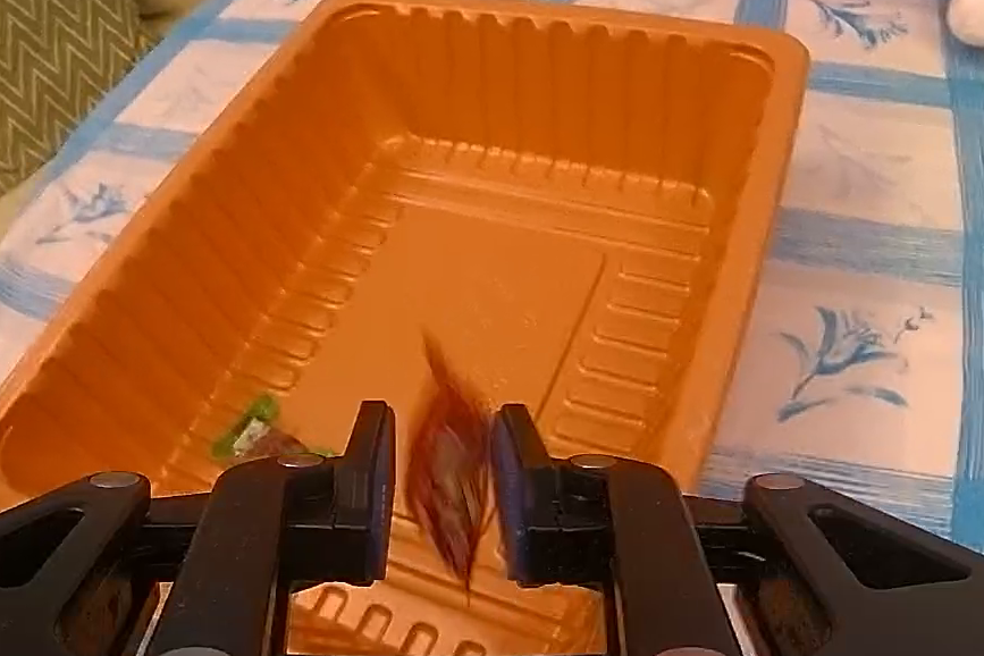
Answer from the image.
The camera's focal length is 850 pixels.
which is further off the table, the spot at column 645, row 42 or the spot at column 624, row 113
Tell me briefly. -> It's the spot at column 645, row 42.
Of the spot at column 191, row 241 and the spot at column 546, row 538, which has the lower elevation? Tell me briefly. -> It's the spot at column 191, row 241.
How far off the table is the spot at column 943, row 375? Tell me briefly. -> It's 0.0 cm up.
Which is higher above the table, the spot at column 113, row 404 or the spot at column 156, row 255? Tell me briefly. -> The spot at column 156, row 255 is higher.
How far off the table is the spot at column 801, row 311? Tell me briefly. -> Its height is 0.0 cm.
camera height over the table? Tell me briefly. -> It's 24.8 cm up.
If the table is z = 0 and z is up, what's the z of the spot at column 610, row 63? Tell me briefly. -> It's 5.2 cm up.
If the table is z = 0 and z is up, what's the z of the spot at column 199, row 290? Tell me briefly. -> It's 3.2 cm up.
